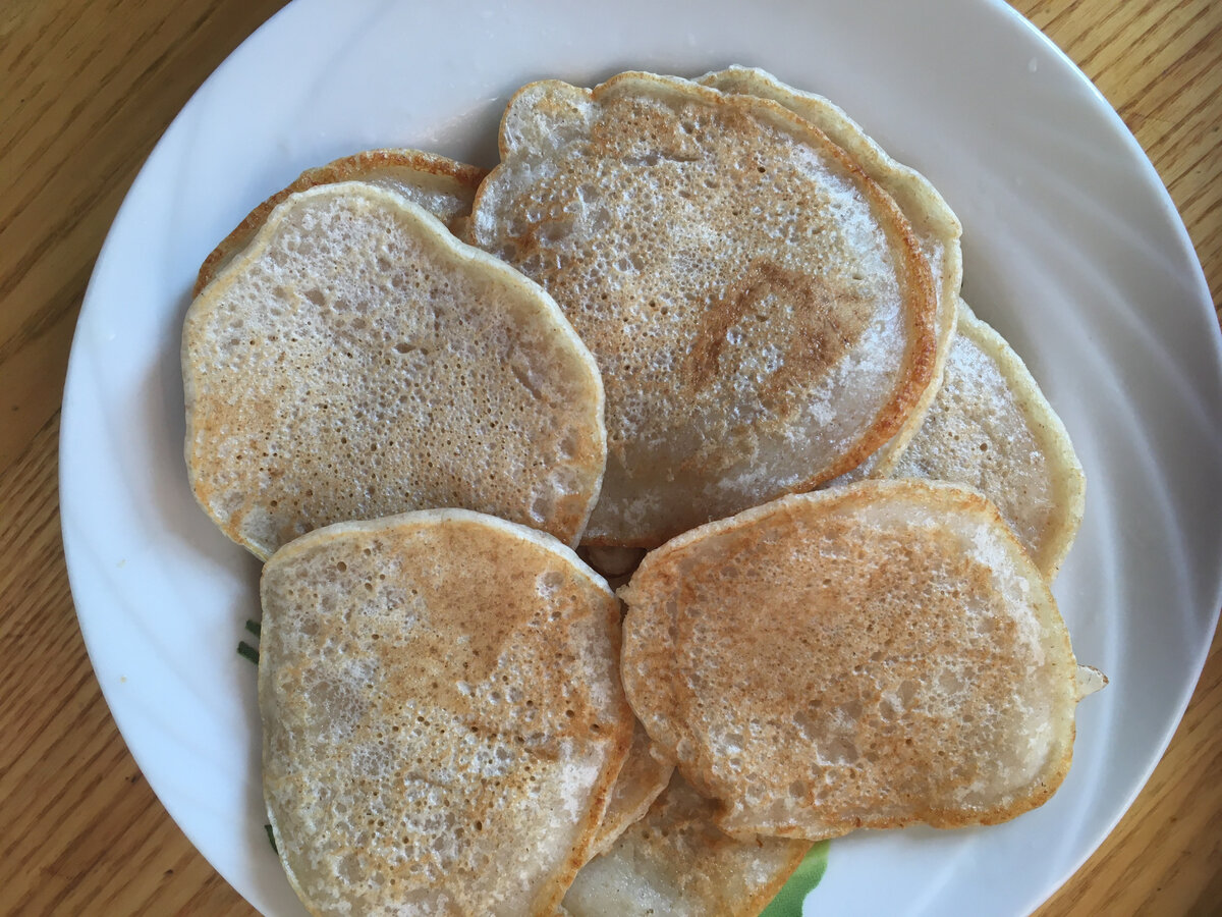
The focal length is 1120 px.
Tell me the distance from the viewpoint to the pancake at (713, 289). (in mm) Maybe 237 millimetres.
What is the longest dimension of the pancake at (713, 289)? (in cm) Probably 10 centimetres.
